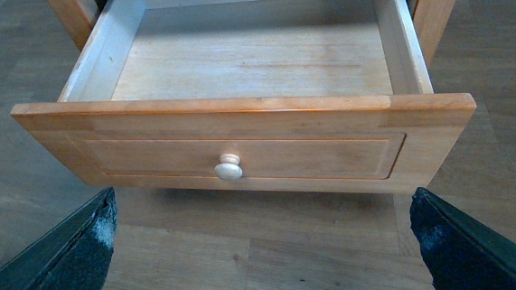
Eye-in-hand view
**Question:** What's the round knob's width? Use centimetres.
**Answer:** 2.1

**Question:** The round knob or the drawer near (292,77), farther from camera?
**Answer:** drawer

